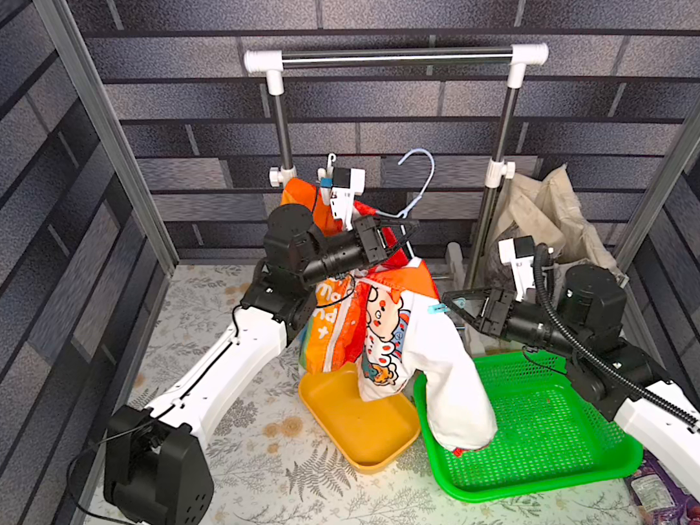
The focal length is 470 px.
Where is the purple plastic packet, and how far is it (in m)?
(670, 513), 0.799 m
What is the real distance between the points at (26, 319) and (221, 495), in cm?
44.2
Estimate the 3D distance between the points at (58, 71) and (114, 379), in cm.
60.2
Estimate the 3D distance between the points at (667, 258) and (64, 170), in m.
1.265
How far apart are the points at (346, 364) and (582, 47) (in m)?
0.745
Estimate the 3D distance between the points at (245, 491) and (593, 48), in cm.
104.6
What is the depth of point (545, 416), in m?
0.958
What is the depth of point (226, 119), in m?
0.967
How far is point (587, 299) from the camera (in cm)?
53.6
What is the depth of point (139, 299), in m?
1.148
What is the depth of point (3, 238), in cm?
69.9
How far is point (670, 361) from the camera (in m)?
1.064
